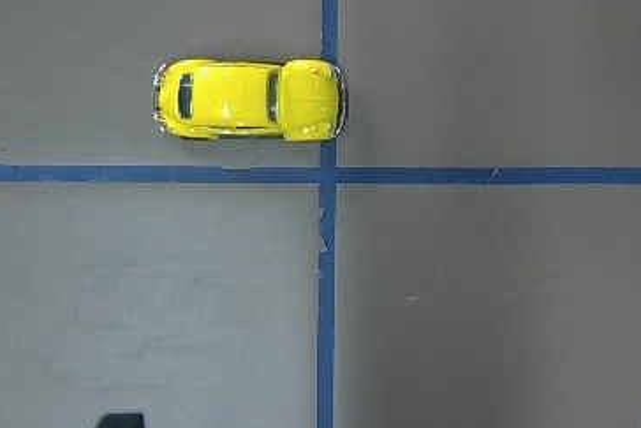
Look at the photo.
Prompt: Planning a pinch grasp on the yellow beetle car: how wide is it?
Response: 1.7 inches

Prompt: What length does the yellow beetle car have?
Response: 4.4 inches

